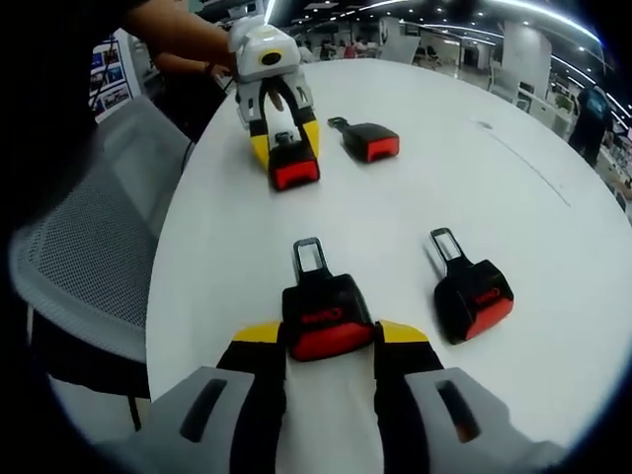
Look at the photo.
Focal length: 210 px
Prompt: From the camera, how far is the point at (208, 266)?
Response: 7.0 inches

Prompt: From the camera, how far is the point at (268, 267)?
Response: 6.7 inches

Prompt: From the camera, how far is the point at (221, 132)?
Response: 16.1 inches

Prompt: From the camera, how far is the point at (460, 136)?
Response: 11.6 inches

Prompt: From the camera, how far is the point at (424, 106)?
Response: 15.9 inches

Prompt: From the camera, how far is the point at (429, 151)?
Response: 10.2 inches

